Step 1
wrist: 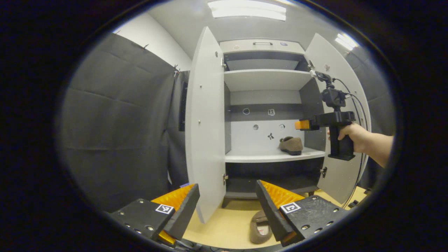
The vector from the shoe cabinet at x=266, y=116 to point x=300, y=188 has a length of 52.4cm.
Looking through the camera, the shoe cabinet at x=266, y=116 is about 67.4cm away.
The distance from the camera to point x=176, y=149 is 100.0cm.
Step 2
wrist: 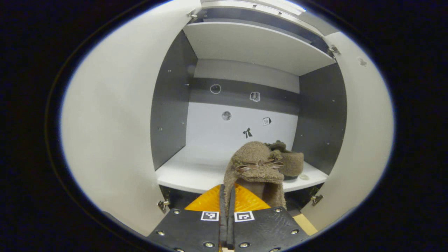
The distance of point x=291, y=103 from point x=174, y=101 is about 49.5cm.
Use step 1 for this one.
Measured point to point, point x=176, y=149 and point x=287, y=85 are 110.2cm apart.
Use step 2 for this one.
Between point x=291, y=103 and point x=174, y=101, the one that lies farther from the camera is point x=291, y=103.
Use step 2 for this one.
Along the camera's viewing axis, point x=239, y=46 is 30.8cm out.
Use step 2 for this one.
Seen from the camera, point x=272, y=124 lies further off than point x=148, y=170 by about 29.4cm.
